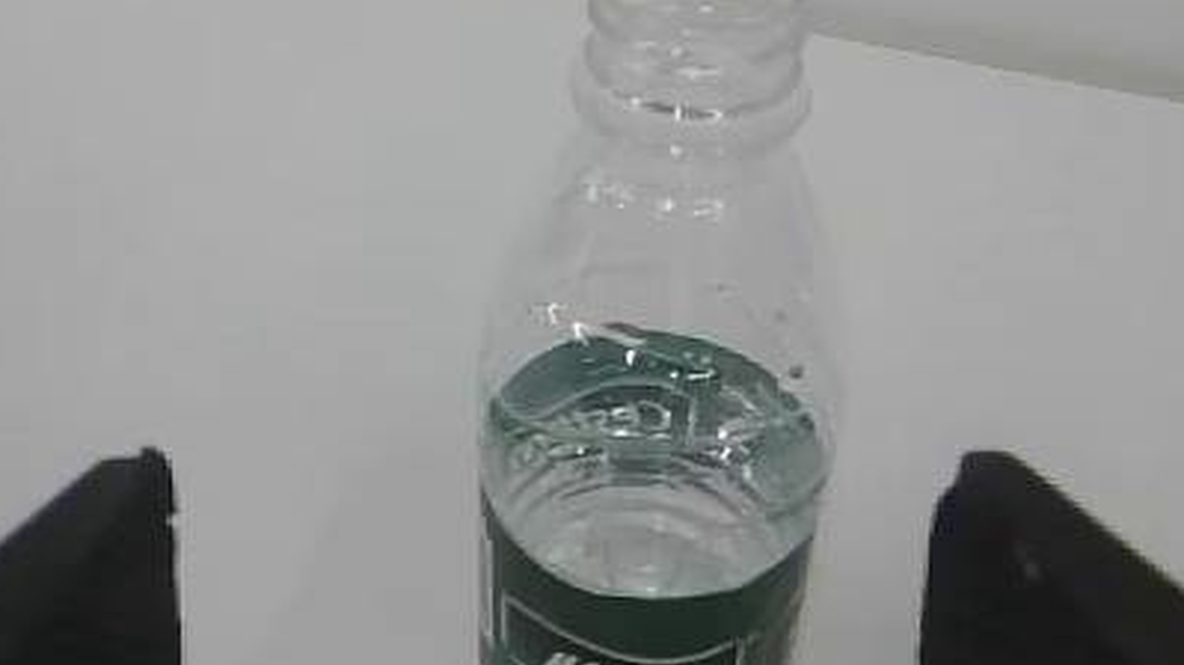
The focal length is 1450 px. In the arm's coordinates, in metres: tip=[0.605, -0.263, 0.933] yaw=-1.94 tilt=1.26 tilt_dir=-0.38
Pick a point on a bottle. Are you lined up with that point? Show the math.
Bottle: at (663, 467)
Spot straight below the gripper: below the picture
Offset right in the picture ≈ 0.024 m
Offset up in the picture ≈ 0.067 m
Picture right, in the arm's axes = (cos(yaw), sin(yaw)) = (cos(-1.94), sin(-1.94)) = (-0.361, -0.933)
Picture up, in the arm's axes = (-sin(yaw), cos(yaw)) = (0.933, -0.361)
Move = offset right × picture right + offset up × picture up = 0.024 × (-0.361, -0.933) + 0.067 × (0.933, -0.361) = (0.054, -0.047) m
Goal = tip + move = (0.605, -0.263) + (0.054, -0.047) = (0.659, -0.310) m
Length of the move = √(0.054² + (-0.047)²) = 0.072 m
Lined up (within 0.02 m)? 0.072 ≥ 0.02, so no
